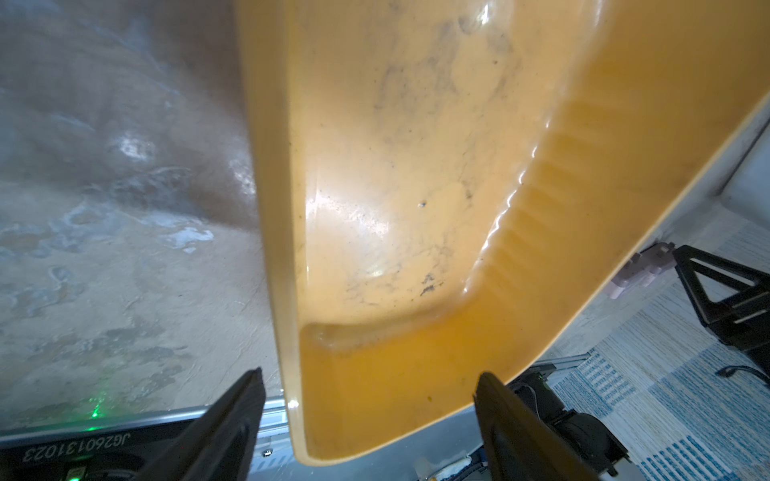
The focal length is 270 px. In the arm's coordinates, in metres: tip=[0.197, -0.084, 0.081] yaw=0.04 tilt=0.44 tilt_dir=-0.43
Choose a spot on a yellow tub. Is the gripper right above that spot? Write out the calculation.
Yellow tub: pixel (479, 142)
Going straight down, the gripper lands at: (327, 260)
Offset right in the image ≈ 0.083 m
Offset up in the image ≈ 0.049 m
Image right, in the arm's axes = (cos(yaw), sin(yaw)) = (cos(0.04), sin(0.04)) = (0.999, 0.040)
Image up, in the arm's axes = (-sin(yaw), cos(yaw)) = (-0.040, 0.999)
Move = offset right · image right + offset up · image up = 0.083 · (0.999, 0.040) + 0.049 · (-0.040, 0.999) = (0.081, 0.052) m
New position = tip + move = (0.197, -0.084) + (0.081, 0.052) = (0.278, -0.032) m
Length of the move = √(0.081² + 0.052²) = 0.096 m
Lined up (within 0.02 m)? 0.096 ≥ 0.02, so no
